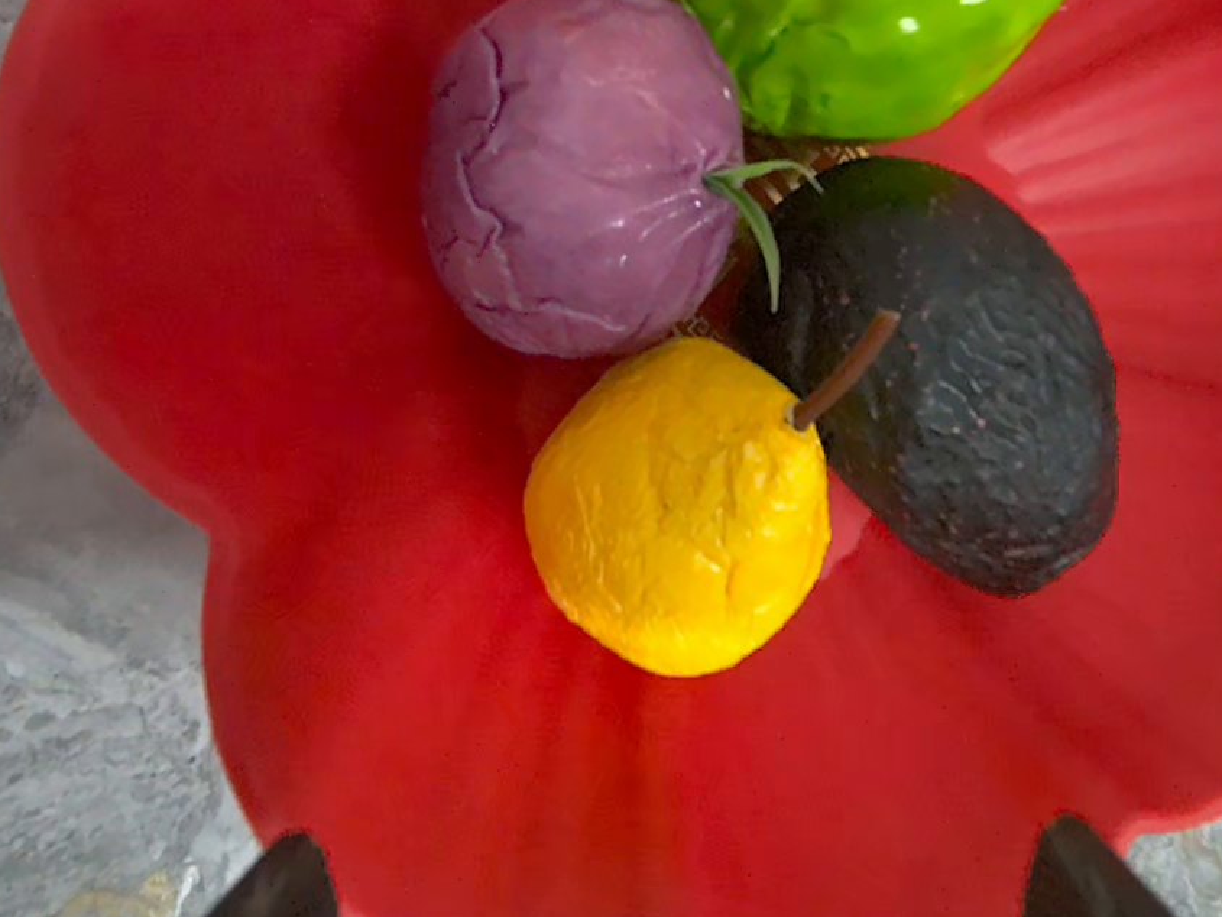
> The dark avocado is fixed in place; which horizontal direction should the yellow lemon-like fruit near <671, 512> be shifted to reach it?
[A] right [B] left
A
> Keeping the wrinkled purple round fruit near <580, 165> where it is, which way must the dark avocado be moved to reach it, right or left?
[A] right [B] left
B
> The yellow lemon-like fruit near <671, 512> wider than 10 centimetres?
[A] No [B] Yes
A
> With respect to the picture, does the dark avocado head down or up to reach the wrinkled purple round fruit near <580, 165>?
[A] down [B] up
B
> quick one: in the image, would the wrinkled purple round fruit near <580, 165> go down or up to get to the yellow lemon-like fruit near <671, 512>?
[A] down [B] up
A
